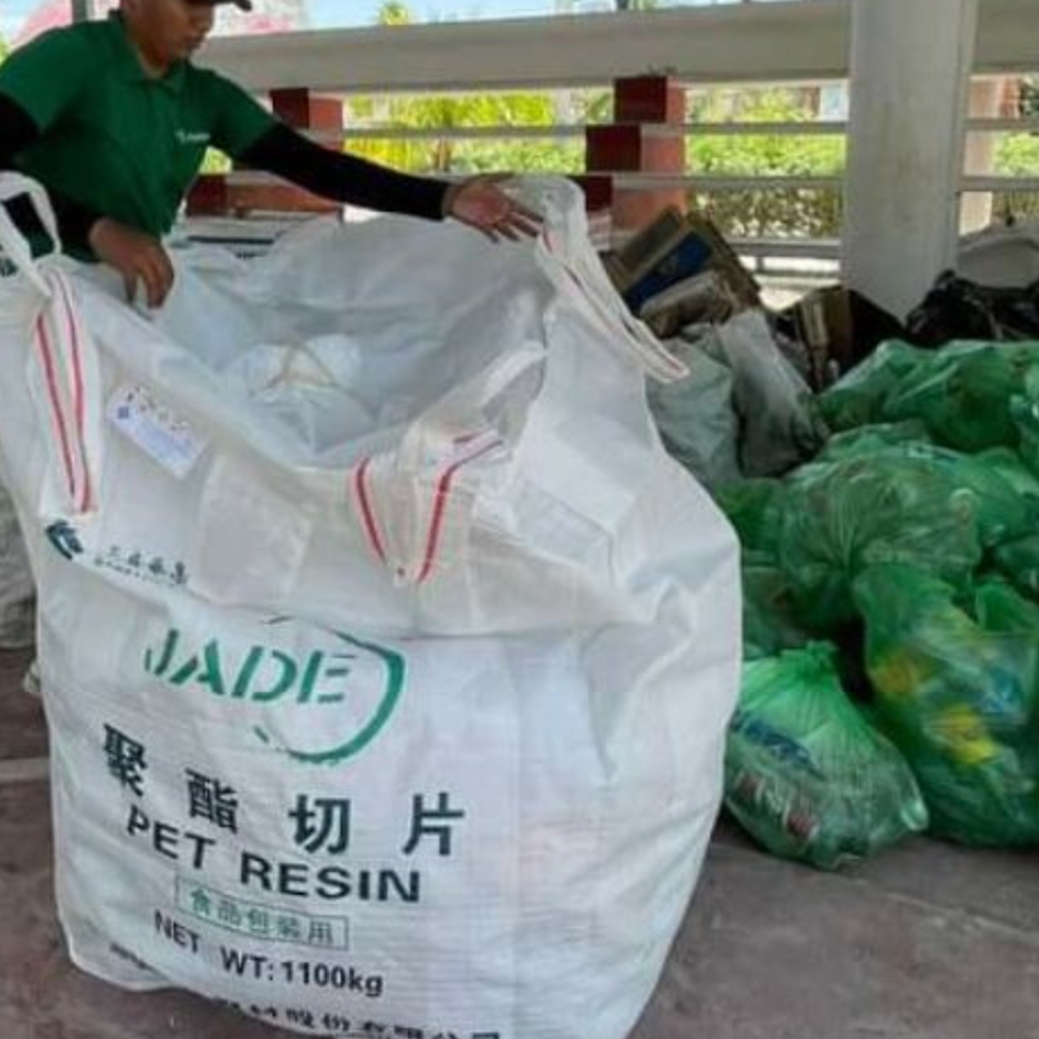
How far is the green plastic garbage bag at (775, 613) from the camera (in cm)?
273.4
